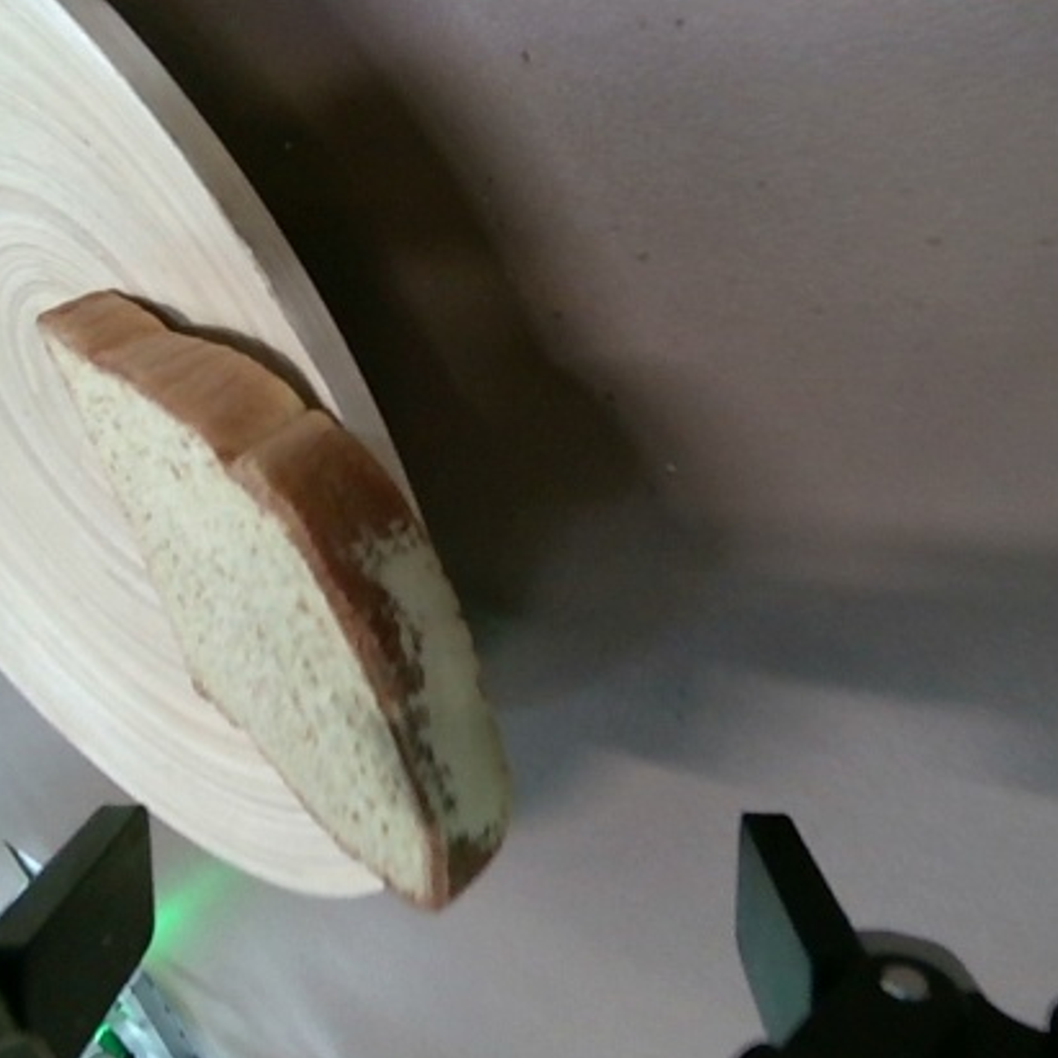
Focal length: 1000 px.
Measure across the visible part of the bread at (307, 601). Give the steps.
Physical size ≈ 11.2 cm
Edge pixels: (192, 336), (439, 904)
Apparent size = √((439 − 192)² + (904 − 336)²) = 619 px
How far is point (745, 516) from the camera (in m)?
0.176
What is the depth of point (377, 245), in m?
0.198
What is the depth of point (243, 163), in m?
0.211
